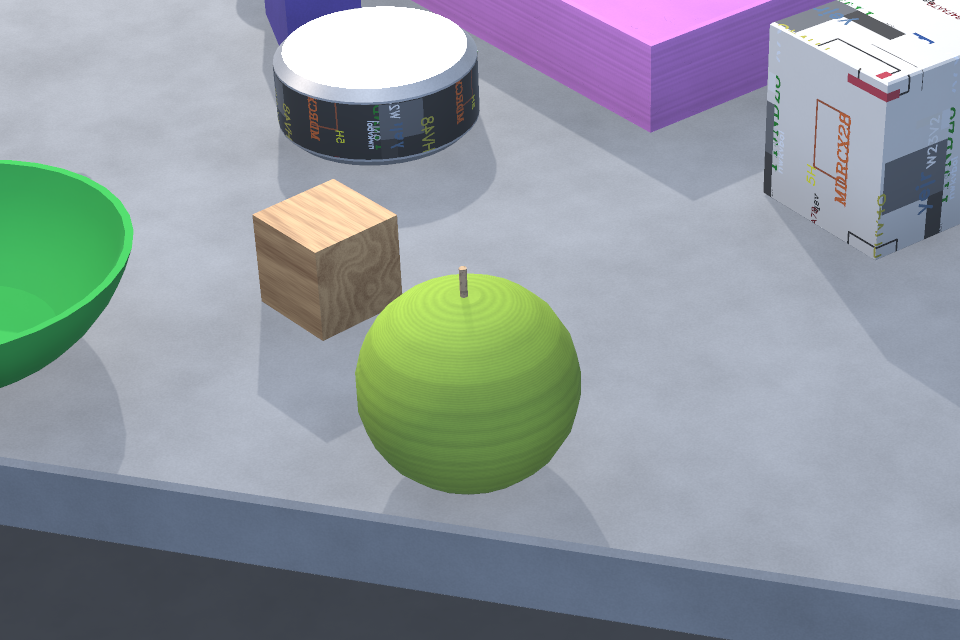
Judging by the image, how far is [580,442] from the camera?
73.7 centimetres

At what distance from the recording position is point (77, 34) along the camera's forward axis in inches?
39.98

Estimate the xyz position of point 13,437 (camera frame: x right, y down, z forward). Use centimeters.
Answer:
(-15.9, 4.0, 75.1)

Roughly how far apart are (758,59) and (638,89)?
2.39 inches

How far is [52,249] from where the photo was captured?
0.82 metres

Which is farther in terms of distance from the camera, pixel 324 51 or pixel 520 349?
pixel 324 51

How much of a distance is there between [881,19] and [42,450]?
34.7cm

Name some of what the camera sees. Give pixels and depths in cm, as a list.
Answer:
- cube (328, 258): 77.9 cm

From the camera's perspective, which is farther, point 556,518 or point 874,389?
point 874,389

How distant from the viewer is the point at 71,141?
928mm

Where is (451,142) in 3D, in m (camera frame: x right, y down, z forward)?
(-0.012, -0.073, 0.906)

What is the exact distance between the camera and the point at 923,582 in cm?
67.1

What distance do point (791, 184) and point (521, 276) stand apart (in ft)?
0.37

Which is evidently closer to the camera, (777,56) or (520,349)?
(520,349)

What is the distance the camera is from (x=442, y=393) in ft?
2.21

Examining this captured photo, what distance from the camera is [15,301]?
0.82 meters

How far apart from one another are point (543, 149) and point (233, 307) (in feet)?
0.54

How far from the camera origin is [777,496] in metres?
0.71
